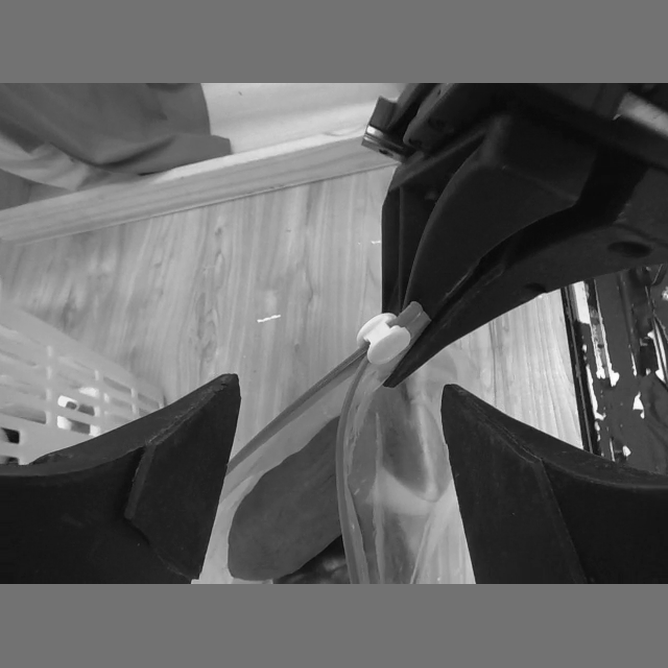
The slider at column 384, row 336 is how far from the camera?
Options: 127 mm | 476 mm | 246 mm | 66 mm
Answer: 127 mm
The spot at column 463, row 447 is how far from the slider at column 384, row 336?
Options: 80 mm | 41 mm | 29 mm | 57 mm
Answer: 41 mm
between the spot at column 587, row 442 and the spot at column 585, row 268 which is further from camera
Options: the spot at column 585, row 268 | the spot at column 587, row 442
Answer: the spot at column 587, row 442
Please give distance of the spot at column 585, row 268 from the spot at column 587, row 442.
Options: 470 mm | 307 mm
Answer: 307 mm
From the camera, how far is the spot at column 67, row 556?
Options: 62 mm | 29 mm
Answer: 62 mm
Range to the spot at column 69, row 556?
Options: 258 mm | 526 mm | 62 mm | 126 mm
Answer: 62 mm
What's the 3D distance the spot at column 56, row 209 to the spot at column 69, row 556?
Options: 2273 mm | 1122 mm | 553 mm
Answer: 553 mm
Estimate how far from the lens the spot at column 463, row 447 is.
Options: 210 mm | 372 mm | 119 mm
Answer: 119 mm
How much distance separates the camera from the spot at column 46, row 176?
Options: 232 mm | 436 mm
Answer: 436 mm
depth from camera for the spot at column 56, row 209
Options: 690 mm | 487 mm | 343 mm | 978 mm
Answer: 487 mm
